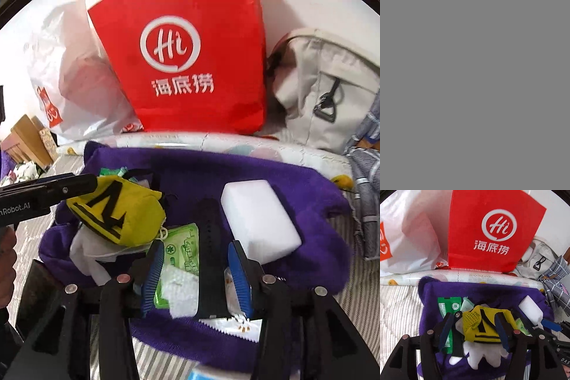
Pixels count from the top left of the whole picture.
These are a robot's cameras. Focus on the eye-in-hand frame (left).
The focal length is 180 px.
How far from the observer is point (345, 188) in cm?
16.3

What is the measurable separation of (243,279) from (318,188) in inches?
5.28

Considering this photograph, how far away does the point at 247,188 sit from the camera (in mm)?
169

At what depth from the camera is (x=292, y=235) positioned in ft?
0.44

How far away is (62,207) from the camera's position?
0.738 feet

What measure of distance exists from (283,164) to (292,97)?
0.358ft

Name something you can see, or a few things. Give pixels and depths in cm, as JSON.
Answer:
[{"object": "pouch", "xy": [117, 213], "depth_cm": 16.4}, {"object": "beige backpack", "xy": [324, 88], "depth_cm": 15.4}, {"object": "black strap", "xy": [210, 234], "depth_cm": 16.7}, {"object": "white sponge block", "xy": [260, 216], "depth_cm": 14.9}]

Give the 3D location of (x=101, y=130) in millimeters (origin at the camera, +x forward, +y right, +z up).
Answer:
(310, -173, 118)

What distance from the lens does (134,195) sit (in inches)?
7.07

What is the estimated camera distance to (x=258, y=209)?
0.504 feet

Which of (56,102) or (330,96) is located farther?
(56,102)

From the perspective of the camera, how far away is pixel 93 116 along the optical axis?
0.29m

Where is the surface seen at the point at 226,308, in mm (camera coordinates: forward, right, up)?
(113, 27, -89)

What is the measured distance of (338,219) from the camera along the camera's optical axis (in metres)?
0.16

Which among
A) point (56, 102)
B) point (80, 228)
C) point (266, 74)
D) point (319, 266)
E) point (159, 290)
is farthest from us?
point (56, 102)

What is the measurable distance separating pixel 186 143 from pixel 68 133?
0.27m
